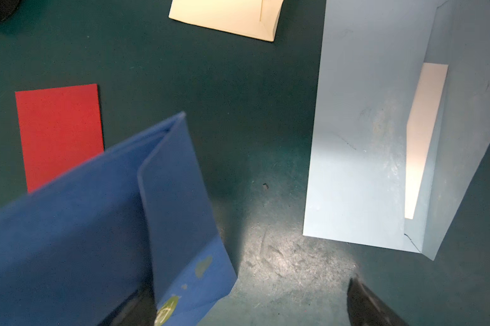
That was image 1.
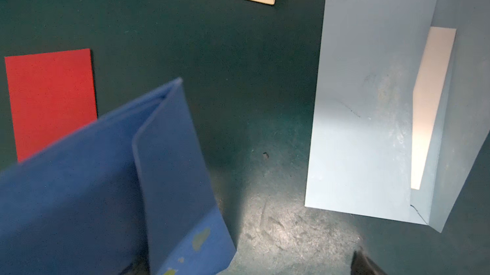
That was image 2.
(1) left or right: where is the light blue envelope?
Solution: right
